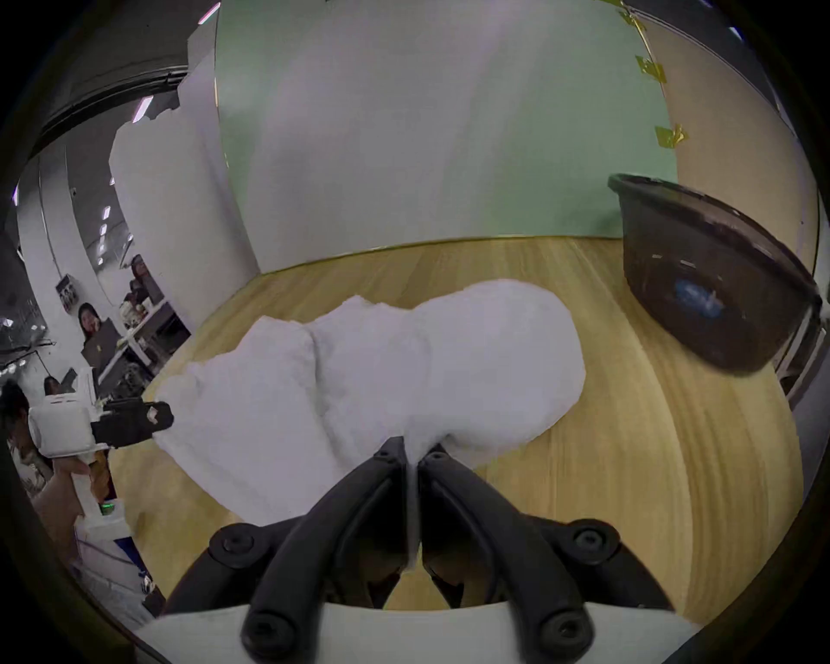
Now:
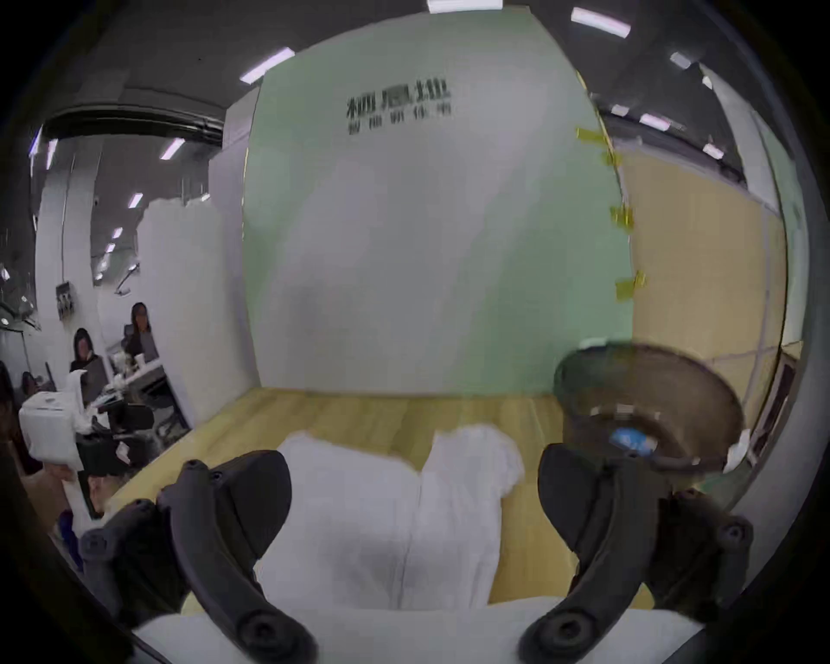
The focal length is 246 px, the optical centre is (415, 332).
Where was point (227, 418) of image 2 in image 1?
[223, 315]
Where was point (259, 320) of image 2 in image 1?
[248, 203]
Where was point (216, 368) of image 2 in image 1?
[208, 267]
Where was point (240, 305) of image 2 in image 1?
[227, 197]
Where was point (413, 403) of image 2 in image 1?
[429, 253]
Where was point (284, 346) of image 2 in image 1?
[277, 221]
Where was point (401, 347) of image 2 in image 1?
[409, 186]
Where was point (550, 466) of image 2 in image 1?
on the gripper
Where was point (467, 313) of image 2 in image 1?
[486, 138]
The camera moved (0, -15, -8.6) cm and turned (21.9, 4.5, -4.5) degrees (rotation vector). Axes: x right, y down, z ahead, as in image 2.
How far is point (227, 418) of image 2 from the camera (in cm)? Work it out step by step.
Same point in image 1: (223, 315)
Lens distortion: too large to triangulate
Estimated depth ~ 57.2 cm
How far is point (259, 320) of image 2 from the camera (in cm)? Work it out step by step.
Same point in image 1: (248, 203)
Lens distortion: too large to triangulate
Estimated depth ~ 69.4 cm
